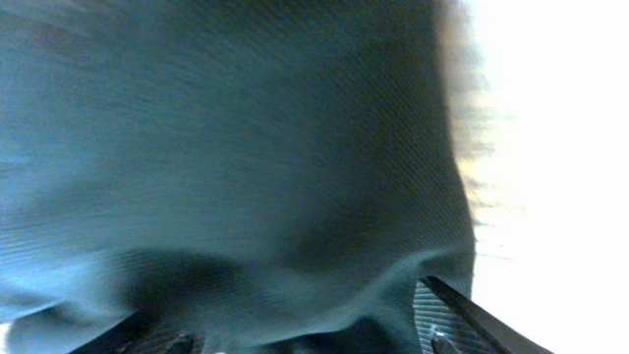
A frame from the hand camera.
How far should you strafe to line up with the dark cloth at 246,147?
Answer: Left by 1.8 cm
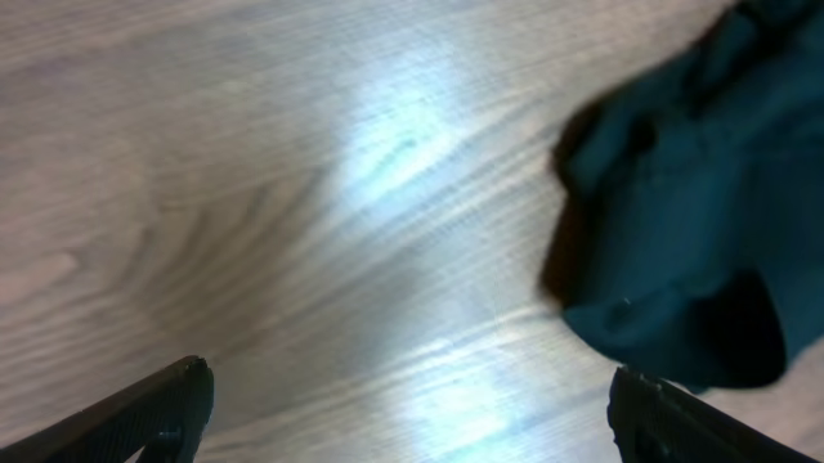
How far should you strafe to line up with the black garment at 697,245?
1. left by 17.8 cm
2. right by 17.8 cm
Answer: 2.
